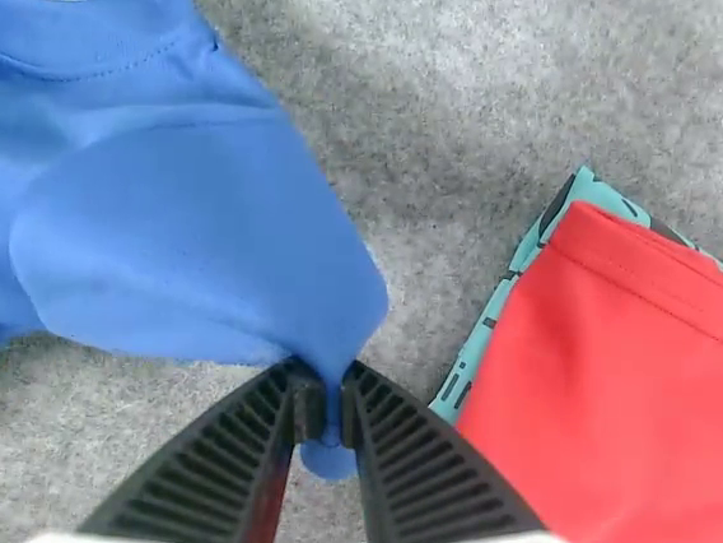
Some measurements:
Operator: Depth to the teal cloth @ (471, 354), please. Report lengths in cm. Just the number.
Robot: 23.1
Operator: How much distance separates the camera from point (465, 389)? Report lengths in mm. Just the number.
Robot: 227
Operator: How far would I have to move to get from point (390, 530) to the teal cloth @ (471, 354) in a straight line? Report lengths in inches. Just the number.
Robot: 6.0
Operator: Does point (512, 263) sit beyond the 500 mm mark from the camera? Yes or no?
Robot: no
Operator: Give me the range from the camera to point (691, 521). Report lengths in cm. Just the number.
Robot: 22.4
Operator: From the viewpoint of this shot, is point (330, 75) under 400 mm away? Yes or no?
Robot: yes
